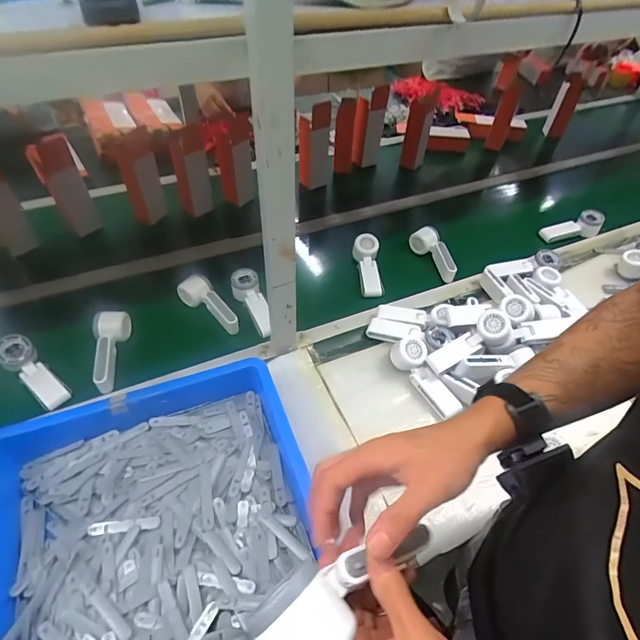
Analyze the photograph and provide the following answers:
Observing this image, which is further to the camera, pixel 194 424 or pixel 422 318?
pixel 422 318

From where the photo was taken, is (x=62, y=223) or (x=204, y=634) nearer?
(x=204, y=634)

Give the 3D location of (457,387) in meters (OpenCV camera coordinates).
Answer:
(0.246, 0.120, 0.752)

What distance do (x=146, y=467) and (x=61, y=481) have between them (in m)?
0.118

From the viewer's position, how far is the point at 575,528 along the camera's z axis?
285 mm

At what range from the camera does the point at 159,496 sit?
0.610 metres

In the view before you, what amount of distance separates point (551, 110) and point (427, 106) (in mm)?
578

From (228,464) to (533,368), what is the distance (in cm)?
45.7

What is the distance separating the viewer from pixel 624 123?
1816 mm

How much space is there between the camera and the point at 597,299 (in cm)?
96.2

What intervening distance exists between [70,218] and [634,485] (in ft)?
3.659

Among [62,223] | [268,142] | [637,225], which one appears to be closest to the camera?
[268,142]

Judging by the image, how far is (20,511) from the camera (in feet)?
1.951

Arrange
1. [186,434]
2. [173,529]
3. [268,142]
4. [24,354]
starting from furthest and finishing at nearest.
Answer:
1. [24,354]
2. [186,434]
3. [173,529]
4. [268,142]

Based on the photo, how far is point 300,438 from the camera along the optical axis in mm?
699

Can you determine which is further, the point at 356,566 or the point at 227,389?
the point at 227,389

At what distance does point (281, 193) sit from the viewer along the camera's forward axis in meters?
0.561

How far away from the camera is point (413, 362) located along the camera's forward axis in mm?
768

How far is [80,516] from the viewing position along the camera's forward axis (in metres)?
0.587

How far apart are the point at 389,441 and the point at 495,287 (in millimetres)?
707

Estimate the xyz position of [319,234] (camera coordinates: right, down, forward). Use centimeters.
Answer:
(-0.1, -22.6, 112.1)

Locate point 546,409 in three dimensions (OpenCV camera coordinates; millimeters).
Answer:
(198, 78, 369)

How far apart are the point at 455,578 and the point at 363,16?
33.95 inches
